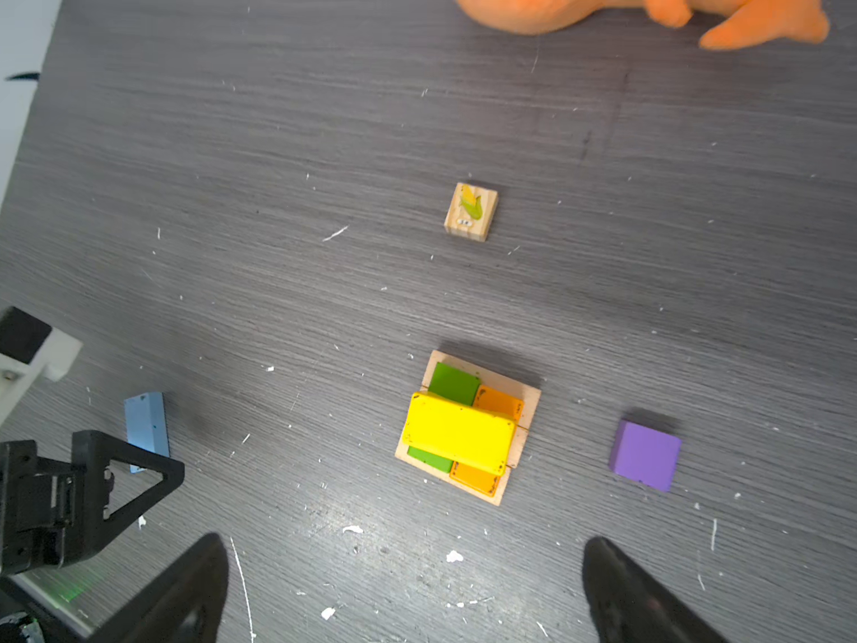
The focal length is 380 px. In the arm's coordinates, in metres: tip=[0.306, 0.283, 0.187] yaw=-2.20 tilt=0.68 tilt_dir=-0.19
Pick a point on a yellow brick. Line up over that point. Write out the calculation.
Yellow brick: at (457, 433)
Where the gripper would land: (471, 467)
Gap right in the image ≈ -0.007 m
Gap up in the image ≈ 0.017 m
Image right, in the arm's axes = (cos(yaw), sin(yaw)) = (cos(-2.20), sin(-2.20)) = (-0.589, -0.808)
Image up, in the arm's axes = (-sin(yaw), cos(yaw)) = (0.808, -0.589)
Move = gap right · image right + gap up · image up = -0.007 · (-0.589, -0.808) + 0.017 · (0.808, -0.589) = (0.018, -0.004) m
Goal = tip + move = (0.306, 0.283) + (0.018, -0.004) = (0.324, 0.279) m
Length of the move = √(0.018² + (-0.004)²) = 0.018 m
Lined up before moving (within 0.02 m)? 0.018 < 0.02, so yes
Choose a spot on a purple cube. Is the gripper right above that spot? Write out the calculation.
Purple cube: at (643, 454)
Where the gripper would land: (471, 467)
Gap right in the image ≈ 0.093 m
Gap up in the image ≈ 0.002 m
Image right, in the arm's axes = (cos(yaw), sin(yaw)) = (cos(-2.20), sin(-2.20)) = (-0.589, -0.808)
Image up, in the arm's axes = (-sin(yaw), cos(yaw)) = (0.808, -0.589)
Move = gap right · image right + gap up · image up = 0.093 · (-0.589, -0.808) + 0.002 · (0.808, -0.589) = (-0.053, -0.076) m
Goal = tip + move = (0.306, 0.283) + (-0.053, -0.076) = (0.253, 0.207) m
Length of the move = √((-0.053)² + (-0.076)²) = 0.093 m
Lined up (within 0.02 m)? 0.093 ≥ 0.02, so no
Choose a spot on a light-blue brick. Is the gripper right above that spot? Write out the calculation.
Light-blue brick: at (147, 425)
Where the gripper would land: (471, 467)
Gap right in the image ≈ -0.283 m
Gap up in the image ≈ 0.014 m
Image right, in the arm's axes = (cos(yaw), sin(yaw)) = (cos(-2.20), sin(-2.20)) = (-0.589, -0.808)
Image up, in the arm's axes = (-sin(yaw), cos(yaw)) = (0.808, -0.589)
Move = gap right · image right + gap up · image up = -0.283 · (-0.589, -0.808) + 0.014 · (0.808, -0.589) = (0.178, 0.220) m
Goal = tip + move = (0.306, 0.283) + (0.178, 0.220) = (0.484, 0.503) m
Length of the move = √(0.178² + 0.220²) = 0.283 m
Lined up (within 0.02 m)? 0.283 ≥ 0.02, so no
